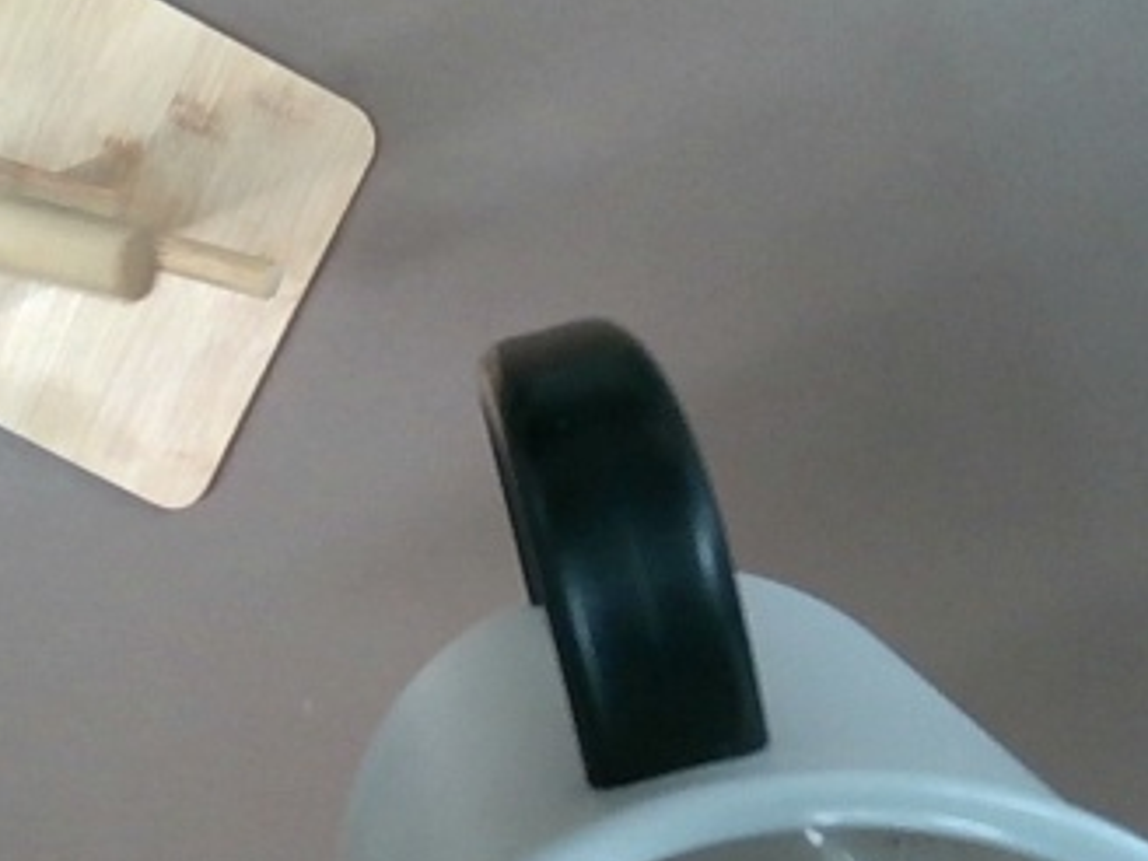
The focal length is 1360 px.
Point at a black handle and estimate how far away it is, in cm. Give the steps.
Pixel: (635, 547)
Edge pixels: (567, 323), (679, 771)
Apparent size = sqrt((679 - 567)^2 + (771 - 323)^2) = 462 px
Physical size ≈ 4.0 cm
Depth = focal length * physical size / apparent size = 1360 * 4.0 / 462 = 11.8 cm
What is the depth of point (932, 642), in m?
0.53
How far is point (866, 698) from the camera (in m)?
0.13
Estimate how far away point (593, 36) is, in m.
0.48
